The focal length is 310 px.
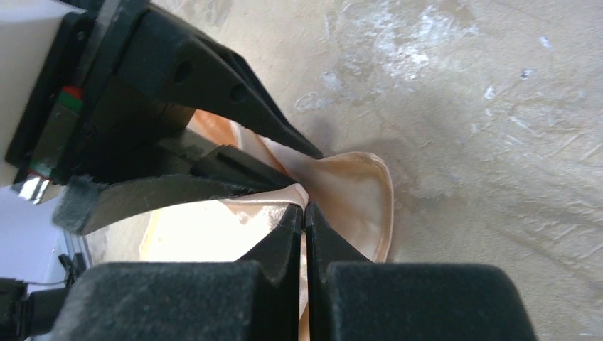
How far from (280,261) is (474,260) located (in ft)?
0.30

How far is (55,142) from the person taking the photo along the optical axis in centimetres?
9.0

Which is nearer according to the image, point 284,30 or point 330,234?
point 330,234

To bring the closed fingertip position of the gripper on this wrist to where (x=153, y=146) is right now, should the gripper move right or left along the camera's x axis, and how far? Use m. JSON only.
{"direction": "left", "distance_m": 0.066}

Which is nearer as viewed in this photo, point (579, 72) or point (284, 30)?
point (579, 72)

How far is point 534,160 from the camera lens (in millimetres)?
118

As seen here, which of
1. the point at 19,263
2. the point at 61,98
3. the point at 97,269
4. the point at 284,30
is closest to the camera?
the point at 97,269

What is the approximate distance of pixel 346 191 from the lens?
173 mm

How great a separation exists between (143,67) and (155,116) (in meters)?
0.04

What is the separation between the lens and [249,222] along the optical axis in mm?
221

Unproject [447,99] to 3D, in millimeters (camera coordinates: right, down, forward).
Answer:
(65, -36, 143)

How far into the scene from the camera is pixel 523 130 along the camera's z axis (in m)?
0.12

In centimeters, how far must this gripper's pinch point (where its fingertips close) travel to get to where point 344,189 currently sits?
3.4

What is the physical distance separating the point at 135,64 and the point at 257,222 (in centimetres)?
14.6

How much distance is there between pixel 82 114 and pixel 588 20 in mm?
175

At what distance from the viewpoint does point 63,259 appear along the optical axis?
511 millimetres

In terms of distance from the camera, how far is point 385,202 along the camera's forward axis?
158mm

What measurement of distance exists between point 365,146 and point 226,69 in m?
0.09

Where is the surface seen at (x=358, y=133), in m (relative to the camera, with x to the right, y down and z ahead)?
(0.029, -0.024, 0.175)

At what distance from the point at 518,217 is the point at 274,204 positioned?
5.21 inches

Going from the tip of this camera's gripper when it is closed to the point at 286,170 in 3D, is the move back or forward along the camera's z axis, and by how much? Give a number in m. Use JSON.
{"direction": "forward", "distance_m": 0.052}

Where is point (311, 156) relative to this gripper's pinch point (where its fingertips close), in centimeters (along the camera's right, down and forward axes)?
(0.4, -2.6, 2.7)

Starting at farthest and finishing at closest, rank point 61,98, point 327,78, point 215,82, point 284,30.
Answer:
point 284,30 → point 327,78 → point 215,82 → point 61,98

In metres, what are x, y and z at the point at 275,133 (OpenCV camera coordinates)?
(-0.015, -0.020, 0.150)

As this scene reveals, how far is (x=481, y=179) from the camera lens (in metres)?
0.13

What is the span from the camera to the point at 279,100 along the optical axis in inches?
8.85
